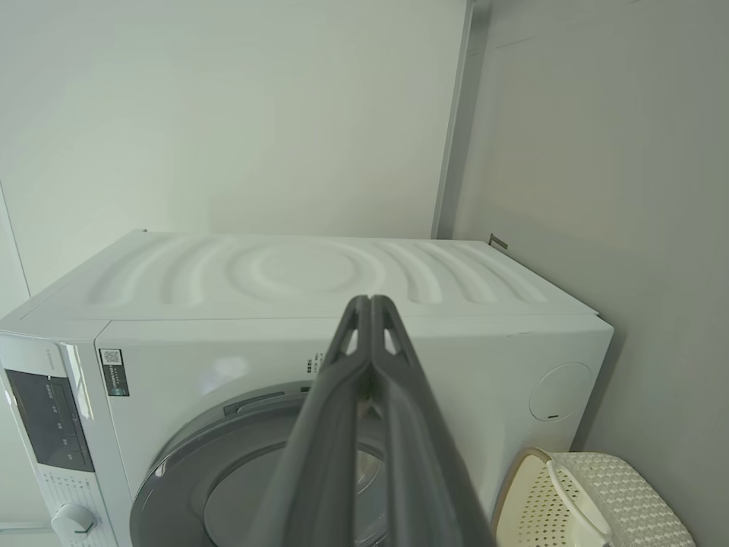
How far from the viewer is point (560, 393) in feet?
1.777

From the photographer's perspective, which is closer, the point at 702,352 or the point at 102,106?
the point at 702,352

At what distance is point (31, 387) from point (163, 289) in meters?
0.216

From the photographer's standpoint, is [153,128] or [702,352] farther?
[153,128]

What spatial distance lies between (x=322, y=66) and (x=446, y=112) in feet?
1.148

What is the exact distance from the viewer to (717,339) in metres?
0.428

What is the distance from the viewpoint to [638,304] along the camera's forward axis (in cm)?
54.3

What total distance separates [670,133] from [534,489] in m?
0.544

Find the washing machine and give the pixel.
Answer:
[327,274]

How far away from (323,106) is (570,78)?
1.891 ft

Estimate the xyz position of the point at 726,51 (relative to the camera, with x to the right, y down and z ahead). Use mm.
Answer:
(438, -270, 450)

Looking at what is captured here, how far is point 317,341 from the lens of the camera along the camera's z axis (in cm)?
46.0

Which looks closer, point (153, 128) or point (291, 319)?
point (291, 319)

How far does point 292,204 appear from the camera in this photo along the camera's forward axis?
106.5 cm

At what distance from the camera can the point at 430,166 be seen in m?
1.085

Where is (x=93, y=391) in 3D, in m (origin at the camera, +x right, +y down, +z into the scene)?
(-0.361, 0.156, 0.469)

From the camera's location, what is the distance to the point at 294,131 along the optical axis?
1.014 m

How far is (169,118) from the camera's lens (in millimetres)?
950
